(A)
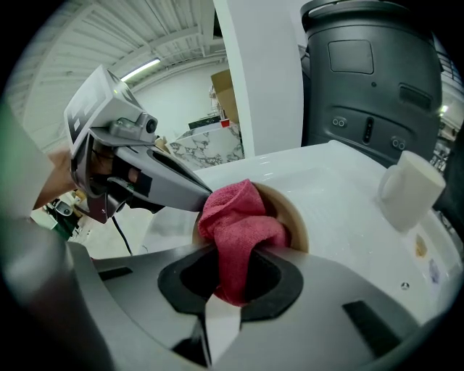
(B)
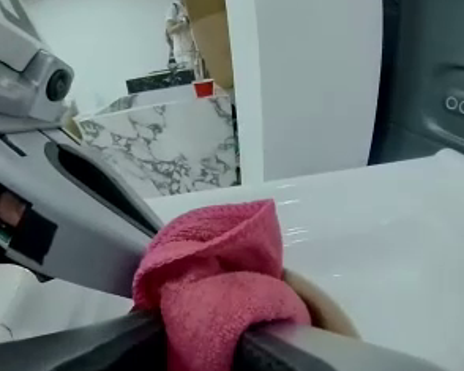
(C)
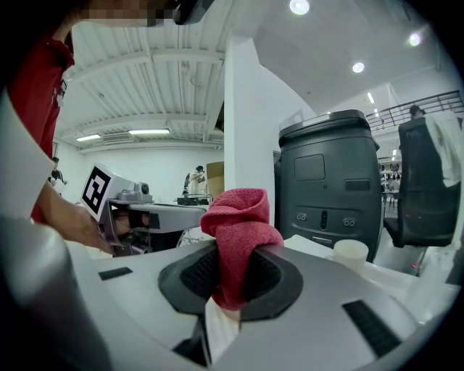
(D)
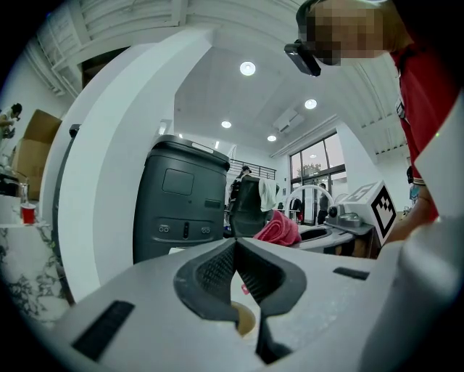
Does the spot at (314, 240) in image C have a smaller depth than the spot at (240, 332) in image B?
Nope.

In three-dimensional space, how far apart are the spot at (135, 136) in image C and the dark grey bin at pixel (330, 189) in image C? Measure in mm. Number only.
4856

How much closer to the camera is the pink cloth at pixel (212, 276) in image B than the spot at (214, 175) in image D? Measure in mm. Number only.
627

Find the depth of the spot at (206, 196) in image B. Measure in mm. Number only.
220

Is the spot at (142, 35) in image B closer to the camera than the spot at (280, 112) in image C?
Nope.

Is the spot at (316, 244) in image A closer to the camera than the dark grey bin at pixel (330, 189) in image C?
Yep.

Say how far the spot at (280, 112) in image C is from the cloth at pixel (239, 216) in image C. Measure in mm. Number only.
2645

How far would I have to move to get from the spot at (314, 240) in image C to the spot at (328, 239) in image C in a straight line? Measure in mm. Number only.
74

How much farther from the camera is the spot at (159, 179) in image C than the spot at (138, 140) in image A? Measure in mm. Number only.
3233

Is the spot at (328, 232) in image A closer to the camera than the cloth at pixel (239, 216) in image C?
Nope.

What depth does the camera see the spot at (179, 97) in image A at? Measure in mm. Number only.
2596

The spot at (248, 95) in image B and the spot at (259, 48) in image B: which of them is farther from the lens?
spot at (248, 95) in image B

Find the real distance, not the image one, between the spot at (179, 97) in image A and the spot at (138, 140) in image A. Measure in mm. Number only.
3881

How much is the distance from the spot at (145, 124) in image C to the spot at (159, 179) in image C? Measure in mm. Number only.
1838

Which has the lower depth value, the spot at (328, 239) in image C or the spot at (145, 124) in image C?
spot at (328, 239) in image C

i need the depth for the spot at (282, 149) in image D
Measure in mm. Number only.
7321

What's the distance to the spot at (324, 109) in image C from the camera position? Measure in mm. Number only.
3946

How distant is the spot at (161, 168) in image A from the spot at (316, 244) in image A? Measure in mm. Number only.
243

